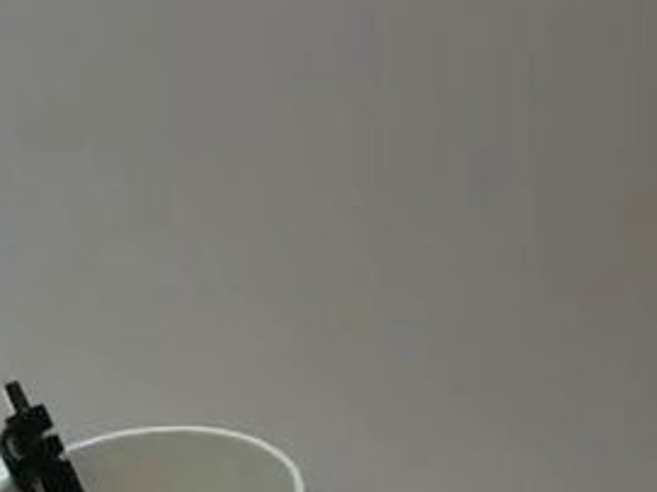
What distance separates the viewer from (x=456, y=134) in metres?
0.381

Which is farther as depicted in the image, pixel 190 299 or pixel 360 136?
pixel 190 299

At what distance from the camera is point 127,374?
505 mm

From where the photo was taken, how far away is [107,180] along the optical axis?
1.521ft

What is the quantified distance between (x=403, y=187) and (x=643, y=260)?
0.338ft

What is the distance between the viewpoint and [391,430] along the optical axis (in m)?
0.449

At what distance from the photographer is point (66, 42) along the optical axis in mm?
445

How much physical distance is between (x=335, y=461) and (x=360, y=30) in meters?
0.210

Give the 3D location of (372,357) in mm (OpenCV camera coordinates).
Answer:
(21, 51, 438)

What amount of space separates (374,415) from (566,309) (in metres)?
0.112

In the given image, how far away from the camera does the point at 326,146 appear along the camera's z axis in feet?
1.339

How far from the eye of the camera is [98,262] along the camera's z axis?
485 millimetres

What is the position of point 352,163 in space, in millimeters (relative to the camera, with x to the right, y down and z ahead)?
(11, -35, 405)

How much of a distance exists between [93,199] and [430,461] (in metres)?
0.202

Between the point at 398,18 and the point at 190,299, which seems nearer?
the point at 398,18

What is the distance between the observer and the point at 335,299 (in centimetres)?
43.5

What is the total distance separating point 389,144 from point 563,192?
7.5 cm

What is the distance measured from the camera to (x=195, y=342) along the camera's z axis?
18.82 inches

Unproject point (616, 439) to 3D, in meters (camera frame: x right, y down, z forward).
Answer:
(0.125, 0.084, 0.401)

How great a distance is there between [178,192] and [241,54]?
7.6 cm
